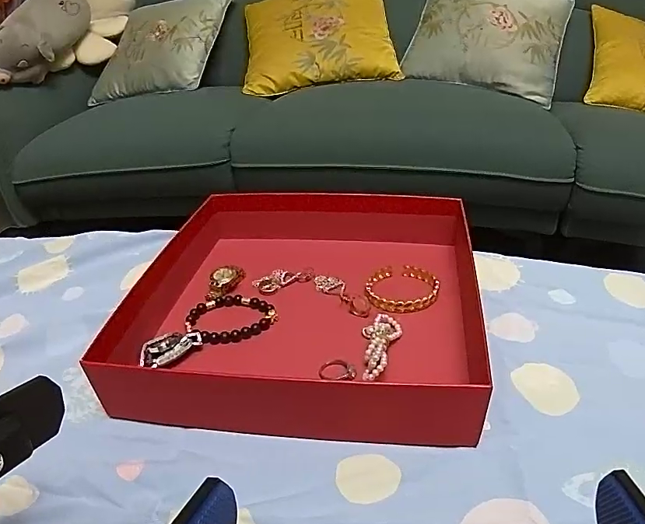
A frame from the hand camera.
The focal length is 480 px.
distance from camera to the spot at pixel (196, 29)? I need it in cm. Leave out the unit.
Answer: 130.6
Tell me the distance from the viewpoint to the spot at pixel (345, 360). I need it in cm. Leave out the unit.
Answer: 31.9
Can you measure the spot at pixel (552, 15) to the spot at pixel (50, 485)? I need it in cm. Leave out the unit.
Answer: 142.6
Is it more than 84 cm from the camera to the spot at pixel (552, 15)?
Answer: yes
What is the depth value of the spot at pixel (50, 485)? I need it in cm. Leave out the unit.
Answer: 23.9
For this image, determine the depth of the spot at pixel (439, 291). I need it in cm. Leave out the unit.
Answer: 38.0
